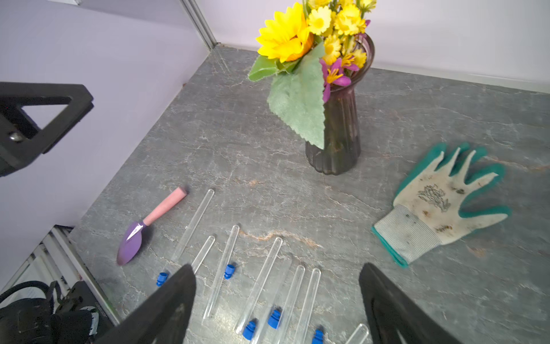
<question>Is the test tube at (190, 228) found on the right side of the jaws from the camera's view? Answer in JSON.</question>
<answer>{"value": false}</answer>
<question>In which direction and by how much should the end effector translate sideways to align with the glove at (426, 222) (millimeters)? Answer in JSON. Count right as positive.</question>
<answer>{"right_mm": 230}</answer>
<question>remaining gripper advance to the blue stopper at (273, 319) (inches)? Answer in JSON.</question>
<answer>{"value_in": 4.3}</answer>
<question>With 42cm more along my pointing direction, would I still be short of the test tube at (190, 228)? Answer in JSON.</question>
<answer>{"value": false}</answer>
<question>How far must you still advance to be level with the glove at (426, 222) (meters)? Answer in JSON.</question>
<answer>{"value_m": 0.169}</answer>
